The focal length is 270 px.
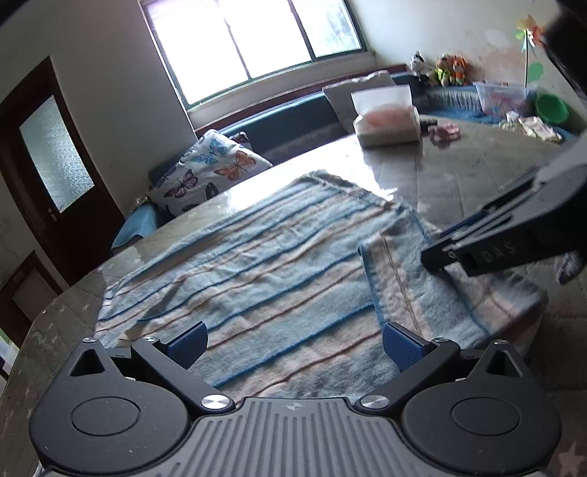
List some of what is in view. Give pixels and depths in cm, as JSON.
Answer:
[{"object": "striped garment", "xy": [256, 264], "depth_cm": 29.5}]

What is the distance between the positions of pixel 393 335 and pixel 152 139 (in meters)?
2.03

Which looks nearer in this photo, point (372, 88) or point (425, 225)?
point (425, 225)

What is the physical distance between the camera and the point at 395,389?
6.6cm

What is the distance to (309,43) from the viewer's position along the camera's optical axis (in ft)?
7.15

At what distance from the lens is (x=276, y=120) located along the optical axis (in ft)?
5.60

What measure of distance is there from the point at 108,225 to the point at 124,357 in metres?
2.31

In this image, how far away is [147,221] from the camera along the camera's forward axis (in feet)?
4.17

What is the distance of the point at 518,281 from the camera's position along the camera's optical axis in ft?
0.49

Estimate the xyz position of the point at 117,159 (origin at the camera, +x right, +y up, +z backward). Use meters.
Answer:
(-1.283, 0.713, -1.572)

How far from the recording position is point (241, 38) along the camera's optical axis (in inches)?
78.46

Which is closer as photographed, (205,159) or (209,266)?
(209,266)

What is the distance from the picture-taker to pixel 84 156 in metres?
1.45

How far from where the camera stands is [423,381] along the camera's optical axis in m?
0.07

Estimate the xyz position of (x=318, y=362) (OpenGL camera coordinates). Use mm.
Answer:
(15, -68, -169)

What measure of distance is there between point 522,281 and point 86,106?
2294 millimetres

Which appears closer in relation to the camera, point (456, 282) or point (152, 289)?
point (456, 282)

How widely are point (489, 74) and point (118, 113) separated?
2.70m
